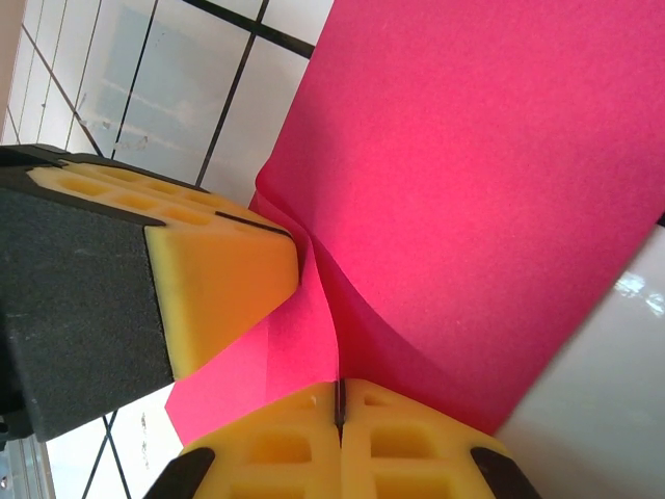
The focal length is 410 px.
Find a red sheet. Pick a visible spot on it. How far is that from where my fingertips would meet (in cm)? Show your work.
Where the fingertips would meet: at (341, 405), depth ≈ 9.3 cm
Red sheet: at (468, 161), depth ≈ 8.3 cm
Ahead = object depth - fingertip depth = 8.3 - 9.3 = -1.0 cm
Right of the fingertips ≈ 2.6 cm
Down from the fingertips ≈ -5.3 cm
Straight-line distance = sqrt(ahead^2 + right^2 + down^2) = sqrt((-1.0)^2 + 2.6^2 + (-5.3)^2) = 6.0 cm
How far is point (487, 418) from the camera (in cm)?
7.7
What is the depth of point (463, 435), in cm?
6.6
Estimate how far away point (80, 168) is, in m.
0.105
